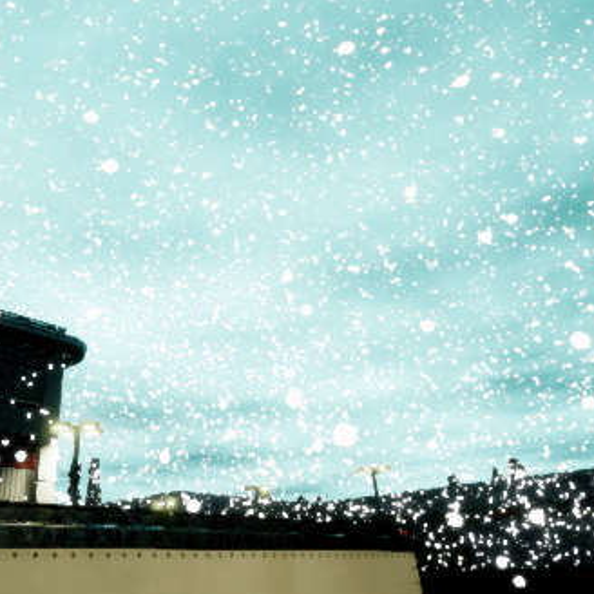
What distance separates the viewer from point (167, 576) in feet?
11.8

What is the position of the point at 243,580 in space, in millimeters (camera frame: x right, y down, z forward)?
(-435, 1974, 4132)

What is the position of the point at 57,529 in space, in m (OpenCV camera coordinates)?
(-1.35, 1.28, 3.04)

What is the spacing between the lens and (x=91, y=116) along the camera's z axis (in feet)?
19.8

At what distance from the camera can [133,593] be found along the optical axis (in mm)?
3343

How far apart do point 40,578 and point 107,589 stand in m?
0.45

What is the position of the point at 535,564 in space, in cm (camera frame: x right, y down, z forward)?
(2023, 2396, 5867)

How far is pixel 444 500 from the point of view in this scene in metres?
64.5

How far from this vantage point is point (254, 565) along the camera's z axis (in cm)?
427

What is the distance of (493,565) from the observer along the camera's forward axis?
60452 mm

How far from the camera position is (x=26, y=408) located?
25083 mm

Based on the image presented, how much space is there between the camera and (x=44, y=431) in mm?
25295

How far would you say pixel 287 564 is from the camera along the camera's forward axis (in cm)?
457

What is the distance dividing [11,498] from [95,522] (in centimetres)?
2403
